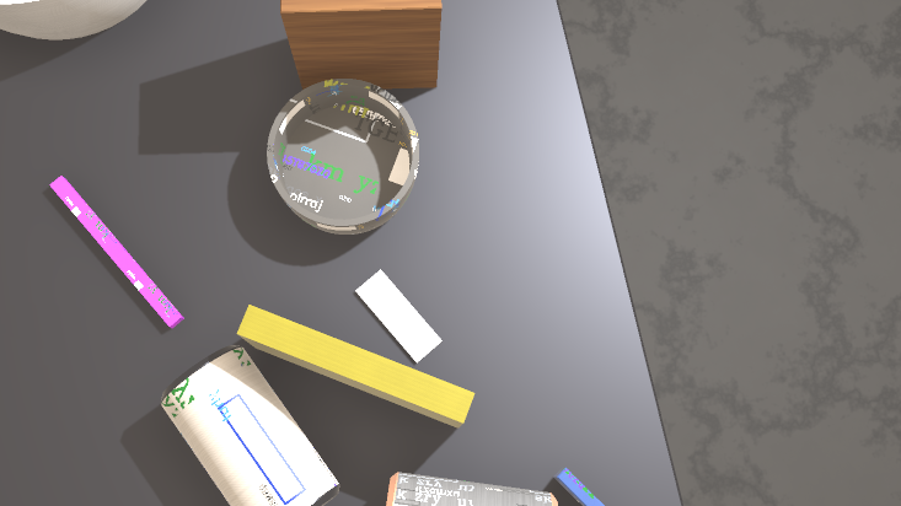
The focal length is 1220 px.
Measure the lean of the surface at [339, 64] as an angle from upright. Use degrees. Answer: Approximately 0°
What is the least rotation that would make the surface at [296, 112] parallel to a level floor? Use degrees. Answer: Approximately 87°
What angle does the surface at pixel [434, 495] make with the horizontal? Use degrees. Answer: Approximately 45°
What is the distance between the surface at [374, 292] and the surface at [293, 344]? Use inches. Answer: Approximately 4.4 inches
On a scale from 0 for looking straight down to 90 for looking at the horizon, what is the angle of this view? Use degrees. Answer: Approximately 10°
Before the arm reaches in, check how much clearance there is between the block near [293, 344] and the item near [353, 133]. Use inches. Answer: Approximately 2.8 inches
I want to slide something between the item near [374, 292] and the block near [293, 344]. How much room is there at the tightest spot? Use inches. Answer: Approximately 0.4 inches
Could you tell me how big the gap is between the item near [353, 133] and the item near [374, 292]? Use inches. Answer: Approximately 1.1 inches
